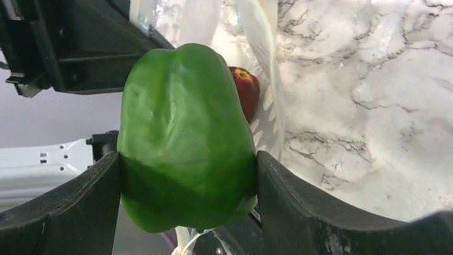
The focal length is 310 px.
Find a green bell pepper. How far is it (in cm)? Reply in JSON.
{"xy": [185, 144], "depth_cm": 13.1}
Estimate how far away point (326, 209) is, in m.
0.078
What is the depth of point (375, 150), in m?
0.255
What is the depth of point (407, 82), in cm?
23.7
